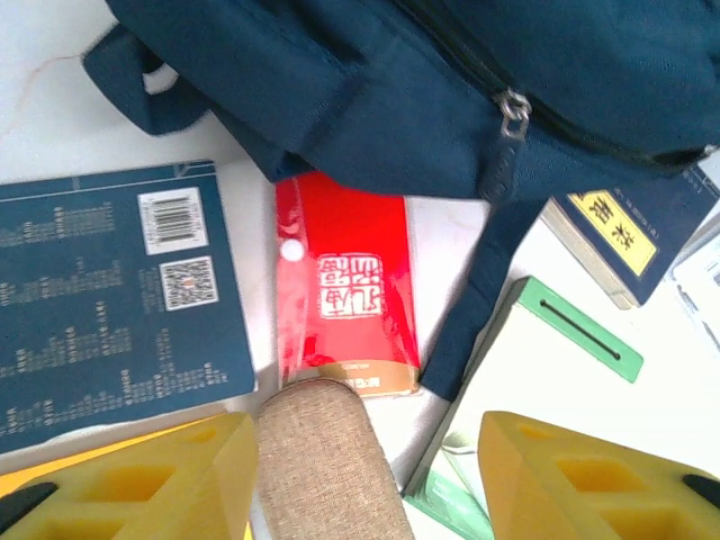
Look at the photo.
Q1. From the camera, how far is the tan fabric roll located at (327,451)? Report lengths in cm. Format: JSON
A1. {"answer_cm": 20.0}

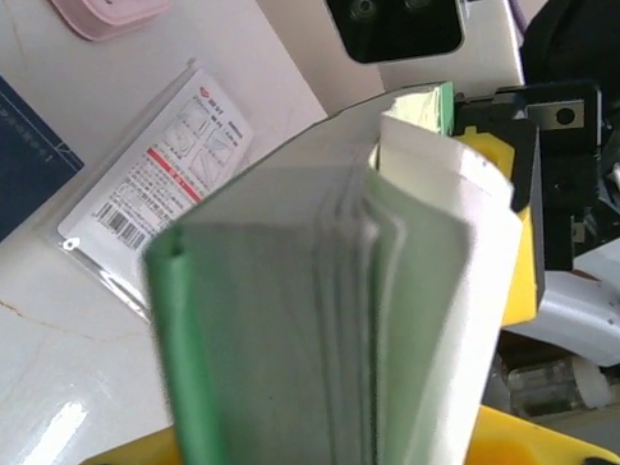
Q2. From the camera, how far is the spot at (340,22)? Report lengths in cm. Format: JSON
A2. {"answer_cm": 16.5}

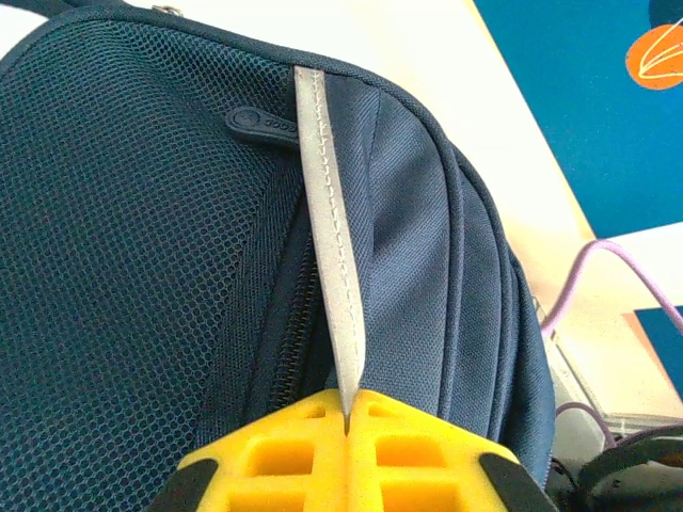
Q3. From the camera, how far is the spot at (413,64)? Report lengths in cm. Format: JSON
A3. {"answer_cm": 55.4}

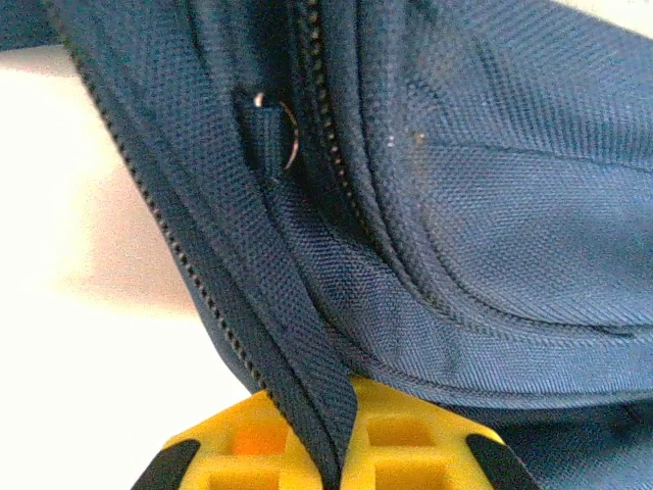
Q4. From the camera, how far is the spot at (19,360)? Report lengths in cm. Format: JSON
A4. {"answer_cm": 11.8}

